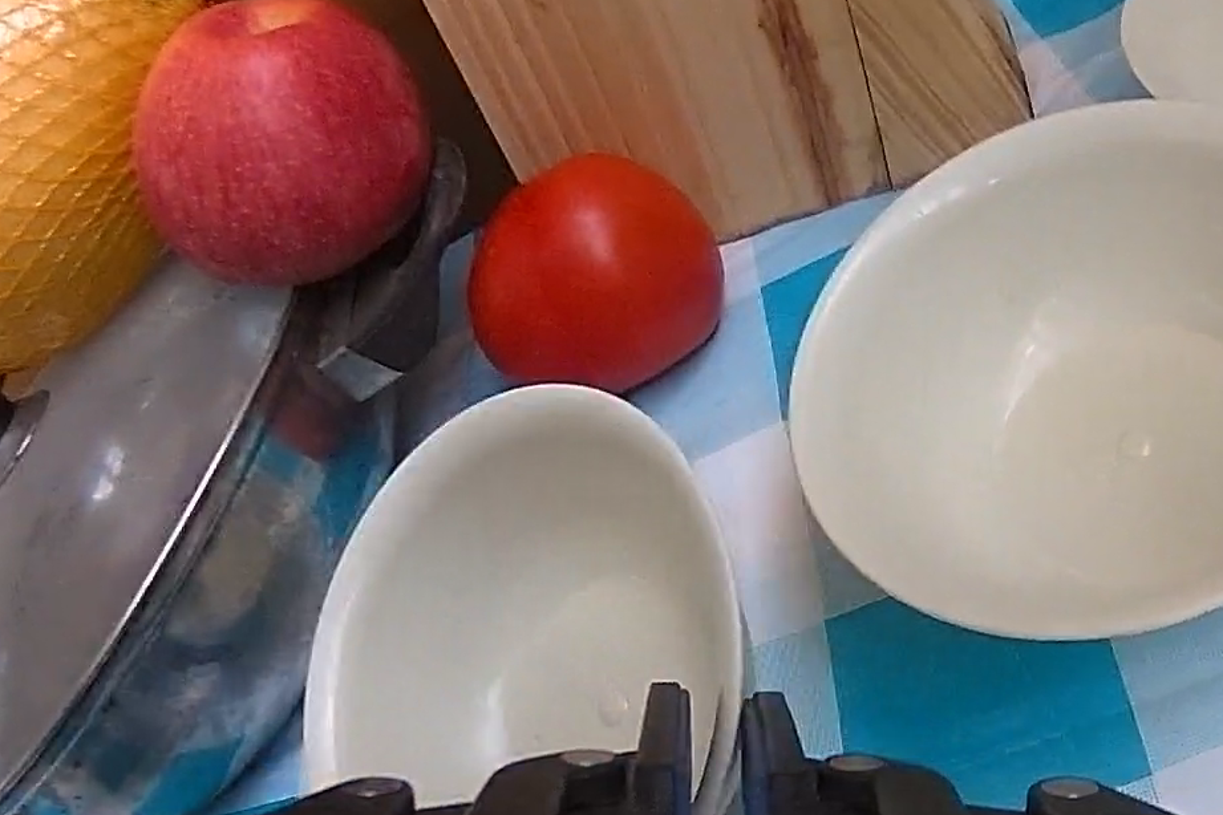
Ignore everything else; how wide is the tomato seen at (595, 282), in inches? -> about 2.7 in
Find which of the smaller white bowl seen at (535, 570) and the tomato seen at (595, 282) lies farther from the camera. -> the tomato
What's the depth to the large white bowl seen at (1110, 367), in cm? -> about 20.1 cm
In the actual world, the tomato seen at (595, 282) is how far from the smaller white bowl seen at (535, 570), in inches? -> about 3.2 in
